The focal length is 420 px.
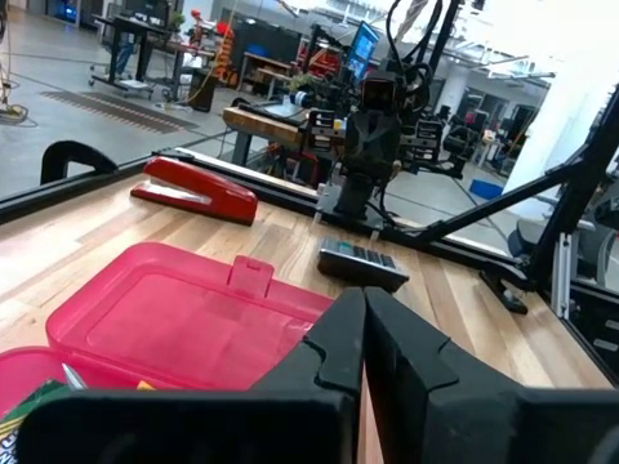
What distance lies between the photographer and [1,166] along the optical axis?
2687 mm

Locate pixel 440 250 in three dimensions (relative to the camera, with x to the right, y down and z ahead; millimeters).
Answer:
(240, 34, 753)

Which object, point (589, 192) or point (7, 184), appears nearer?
point (589, 192)

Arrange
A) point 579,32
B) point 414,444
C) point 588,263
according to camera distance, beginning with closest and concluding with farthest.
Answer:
point 414,444
point 588,263
point 579,32

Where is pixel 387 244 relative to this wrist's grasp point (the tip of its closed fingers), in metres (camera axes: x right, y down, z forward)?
(0.124, 0.002, 0.633)

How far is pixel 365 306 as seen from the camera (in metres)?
0.09

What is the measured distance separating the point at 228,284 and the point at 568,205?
1.929 ft

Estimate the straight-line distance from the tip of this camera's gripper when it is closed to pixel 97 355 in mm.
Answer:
281

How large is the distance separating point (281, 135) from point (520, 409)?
174.9cm

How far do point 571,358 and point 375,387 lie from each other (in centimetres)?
55.9

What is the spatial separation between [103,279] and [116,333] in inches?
3.40

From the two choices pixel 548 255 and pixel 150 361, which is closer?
pixel 150 361

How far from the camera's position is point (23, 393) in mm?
264

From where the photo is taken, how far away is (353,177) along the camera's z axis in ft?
2.40

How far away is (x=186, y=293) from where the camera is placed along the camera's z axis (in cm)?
43.0

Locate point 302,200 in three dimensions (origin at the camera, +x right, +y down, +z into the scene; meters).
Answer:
(-0.012, -0.060, 0.797)

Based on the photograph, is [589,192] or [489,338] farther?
[589,192]

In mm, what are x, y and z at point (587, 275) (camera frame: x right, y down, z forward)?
(1551, 241, 2232)

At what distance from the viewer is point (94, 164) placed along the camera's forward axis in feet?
2.06

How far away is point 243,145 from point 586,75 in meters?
4.38

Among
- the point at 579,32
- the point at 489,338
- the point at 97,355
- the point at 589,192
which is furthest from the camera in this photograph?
the point at 579,32

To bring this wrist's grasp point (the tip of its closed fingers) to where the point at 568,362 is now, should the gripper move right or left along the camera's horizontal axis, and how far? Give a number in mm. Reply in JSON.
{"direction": "right", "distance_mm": 315}

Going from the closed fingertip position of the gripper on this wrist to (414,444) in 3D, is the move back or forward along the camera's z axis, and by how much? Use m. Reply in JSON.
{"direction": "back", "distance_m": 0.046}

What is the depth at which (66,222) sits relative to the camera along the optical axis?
1.638ft

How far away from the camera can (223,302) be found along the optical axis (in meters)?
0.43

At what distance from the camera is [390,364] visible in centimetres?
7.5

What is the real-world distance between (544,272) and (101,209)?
0.72 meters
